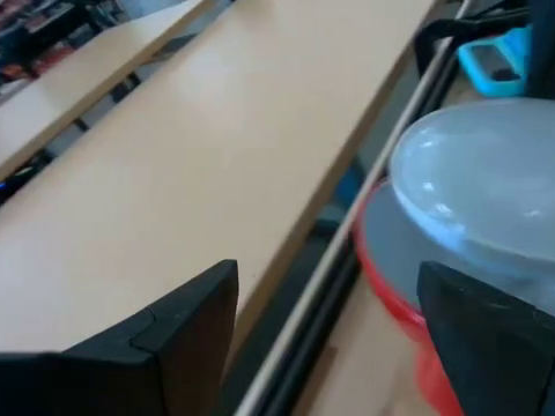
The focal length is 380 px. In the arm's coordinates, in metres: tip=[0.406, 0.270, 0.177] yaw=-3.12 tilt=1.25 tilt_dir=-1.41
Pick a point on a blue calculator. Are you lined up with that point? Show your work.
Blue calculator: at (491, 57)
Where the gripper would land, going straight down: below the picture
Gap right in the picture ≈ 0.172 m
Gap up in the picture ≈ 0.349 m
Picture right, in the arm's axes = (cos(yaw), sin(yaw)) = (cos(-3.12), sin(-3.12)) = (-1.000, -0.022)
Picture up, in the arm's axes = (-sin(yaw), cos(yaw)) = (0.022, -1.000)
Move = gap right × picture right + gap up × picture up = 0.172 × (-1.000, -0.022) + 0.349 × (0.022, -1.000) = (-0.164, -0.353) m
Target = tip + move = (0.406, 0.270) + (-0.164, -0.353) = (0.242, -0.083) m
Distance to move = √((-0.164)² + (-0.353)²) = 0.389 m
Lined up (within 0.02 m)? 0.389 ≥ 0.02, so no
